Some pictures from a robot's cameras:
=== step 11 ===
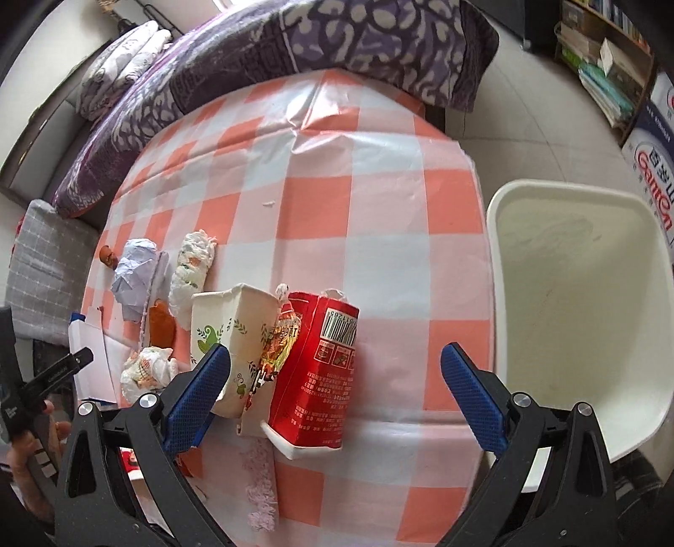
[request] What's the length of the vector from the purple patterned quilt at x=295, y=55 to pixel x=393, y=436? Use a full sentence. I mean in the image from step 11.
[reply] Measured point to point, the purple patterned quilt at x=295, y=55 and pixel x=393, y=436 are 47.8 cm apart.
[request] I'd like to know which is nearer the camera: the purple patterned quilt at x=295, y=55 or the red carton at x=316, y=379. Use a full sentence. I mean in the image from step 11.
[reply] From the camera's viewpoint, the closer of the purple patterned quilt at x=295, y=55 and the red carton at x=316, y=379 is the red carton.
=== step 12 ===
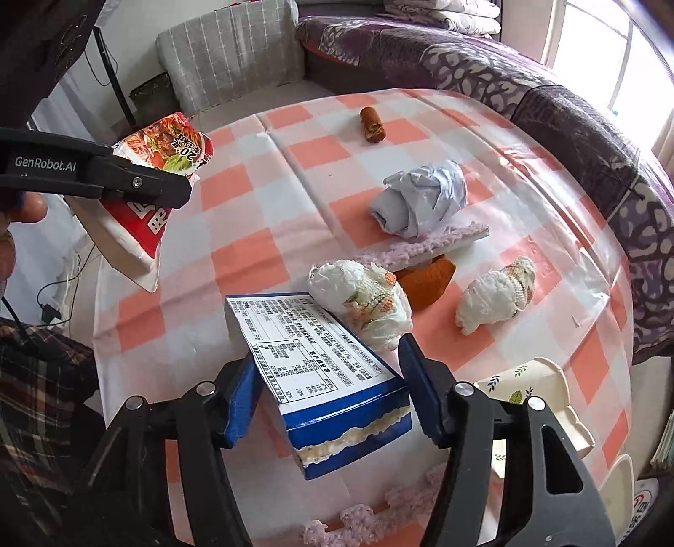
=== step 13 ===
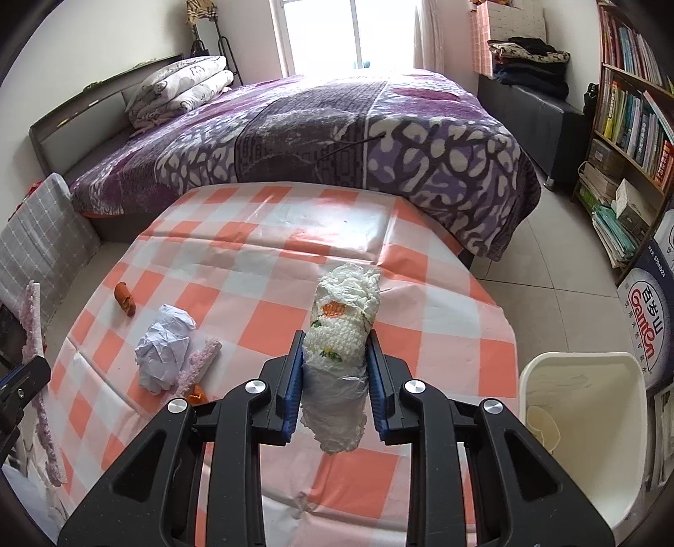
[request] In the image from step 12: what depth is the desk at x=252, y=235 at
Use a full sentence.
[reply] Along the camera's viewing axis, the desk at x=252, y=235 is 21.1 cm out.
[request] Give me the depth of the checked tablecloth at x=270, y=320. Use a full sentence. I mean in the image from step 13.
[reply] The camera sees the checked tablecloth at x=270, y=320 at a depth of 25.1 cm.
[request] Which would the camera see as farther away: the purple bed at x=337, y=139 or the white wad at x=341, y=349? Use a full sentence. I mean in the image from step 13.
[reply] In terms of distance to the camera, between the purple bed at x=337, y=139 and the white wad at x=341, y=349 the larger belongs to the purple bed.
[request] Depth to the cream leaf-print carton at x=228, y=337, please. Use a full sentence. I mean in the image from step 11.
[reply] The distance from the camera to the cream leaf-print carton at x=228, y=337 is 13.3 cm.
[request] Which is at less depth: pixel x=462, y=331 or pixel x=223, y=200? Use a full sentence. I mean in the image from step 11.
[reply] Measured from the camera, the closer of pixel x=462, y=331 and pixel x=223, y=200 is pixel x=462, y=331.
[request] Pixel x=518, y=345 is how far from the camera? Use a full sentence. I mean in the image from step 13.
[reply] Pixel x=518, y=345 lies at roughly 44.4 cm from the camera.
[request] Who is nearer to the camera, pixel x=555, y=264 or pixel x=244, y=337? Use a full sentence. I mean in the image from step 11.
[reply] Comparing pixel x=555, y=264 and pixel x=244, y=337, the smaller distance from the camera belongs to pixel x=244, y=337.
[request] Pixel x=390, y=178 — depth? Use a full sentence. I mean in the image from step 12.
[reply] The camera depth at pixel x=390, y=178 is 19.9 cm.
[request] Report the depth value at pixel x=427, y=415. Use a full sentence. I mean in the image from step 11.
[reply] The camera sees pixel x=427, y=415 at a depth of 13.2 cm.
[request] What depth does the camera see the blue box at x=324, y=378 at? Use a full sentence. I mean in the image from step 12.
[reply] Looking through the camera, the blue box at x=324, y=378 is about 9.4 cm away.
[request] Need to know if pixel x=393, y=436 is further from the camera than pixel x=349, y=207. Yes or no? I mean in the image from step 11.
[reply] No
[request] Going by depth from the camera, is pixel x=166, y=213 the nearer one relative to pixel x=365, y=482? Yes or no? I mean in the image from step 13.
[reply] No
